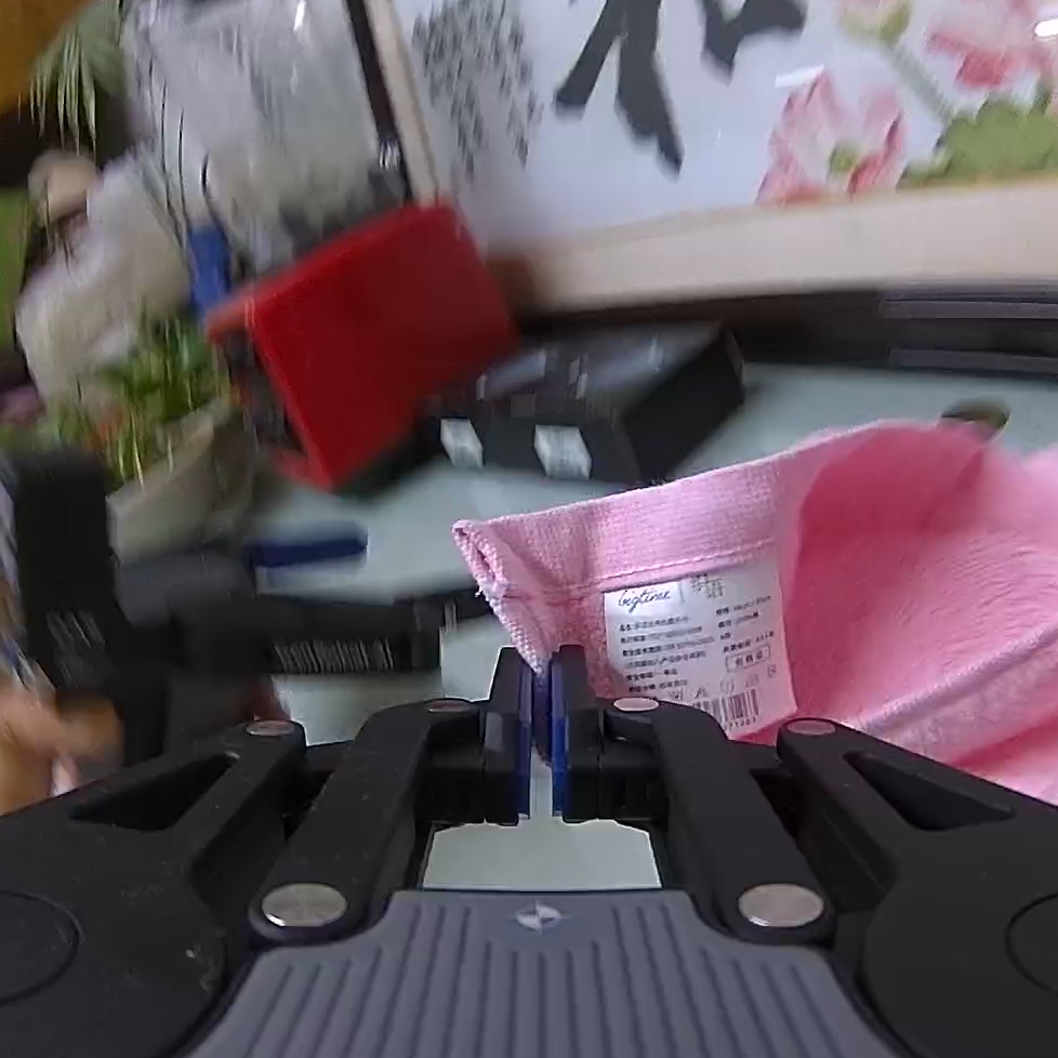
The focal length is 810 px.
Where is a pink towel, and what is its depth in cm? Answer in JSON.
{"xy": [1036, 646], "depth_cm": 17.9}
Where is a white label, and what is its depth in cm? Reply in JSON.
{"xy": [561, 451], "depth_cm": 44.3}
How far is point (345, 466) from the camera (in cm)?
54.5
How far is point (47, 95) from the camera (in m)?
0.61
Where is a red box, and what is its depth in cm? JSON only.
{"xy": [333, 348], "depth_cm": 52.9}
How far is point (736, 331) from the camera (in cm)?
48.2
